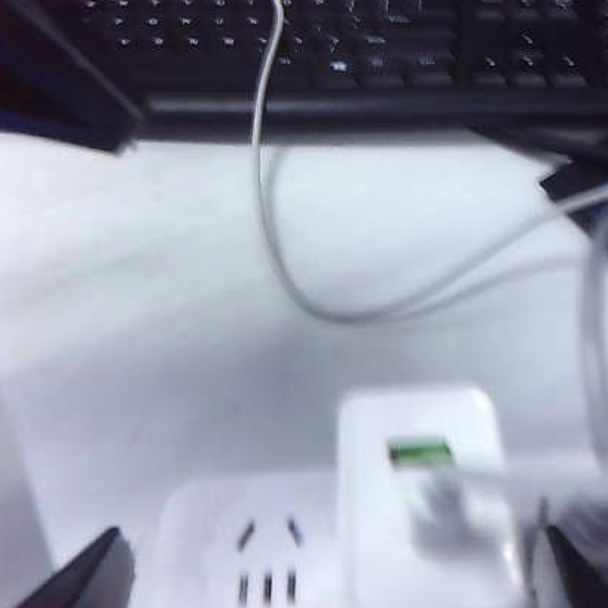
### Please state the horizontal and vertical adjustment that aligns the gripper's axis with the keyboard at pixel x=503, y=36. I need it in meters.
0.056 m to the right, 0.006 m up

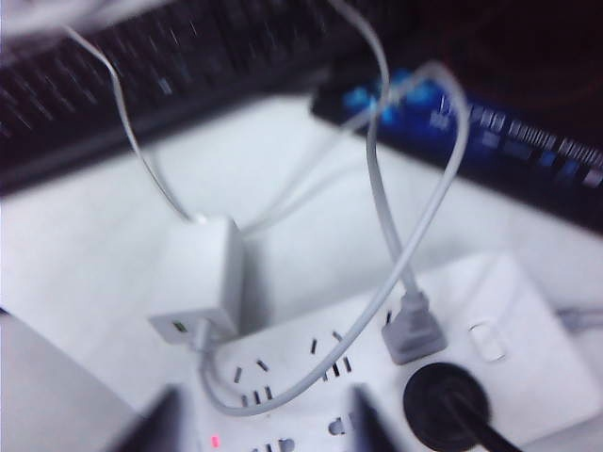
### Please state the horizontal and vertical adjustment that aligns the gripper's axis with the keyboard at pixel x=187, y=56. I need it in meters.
0.097 m to the left, 0.014 m up

